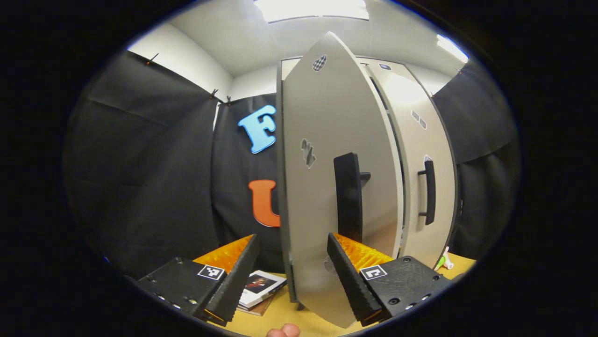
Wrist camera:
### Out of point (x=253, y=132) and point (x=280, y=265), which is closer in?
point (x=280, y=265)

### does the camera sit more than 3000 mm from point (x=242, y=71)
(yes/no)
no

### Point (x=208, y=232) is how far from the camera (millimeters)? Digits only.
622

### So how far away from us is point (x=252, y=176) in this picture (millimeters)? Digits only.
756

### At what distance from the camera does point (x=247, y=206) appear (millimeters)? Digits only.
717

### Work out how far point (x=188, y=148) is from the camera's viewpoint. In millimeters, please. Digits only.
602

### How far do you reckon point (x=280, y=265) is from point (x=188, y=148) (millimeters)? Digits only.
847

